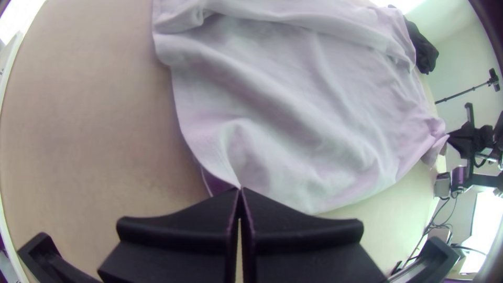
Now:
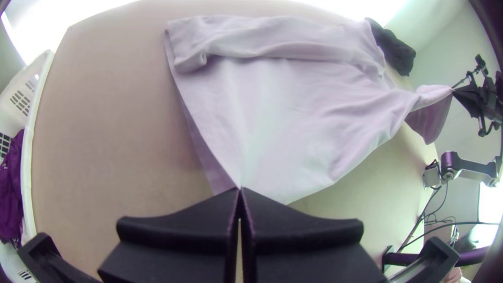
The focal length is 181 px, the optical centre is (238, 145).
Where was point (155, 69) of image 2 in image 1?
[136, 41]
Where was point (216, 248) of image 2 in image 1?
on the gripper
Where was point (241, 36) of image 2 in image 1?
out of view
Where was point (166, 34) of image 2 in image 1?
out of view
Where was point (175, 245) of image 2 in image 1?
on the gripper
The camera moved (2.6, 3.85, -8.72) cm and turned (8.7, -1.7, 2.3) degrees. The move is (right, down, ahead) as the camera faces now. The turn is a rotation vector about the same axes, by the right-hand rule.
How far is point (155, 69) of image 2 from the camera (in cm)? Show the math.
Same point in image 1: (136, 41)
Lens distortion: too large to triangulate
Estimated depth: about 24.3 cm
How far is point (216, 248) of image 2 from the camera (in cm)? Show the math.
Same point in image 1: it moves with the camera, so can't triangulate
Estimated depth: about 3.8 cm
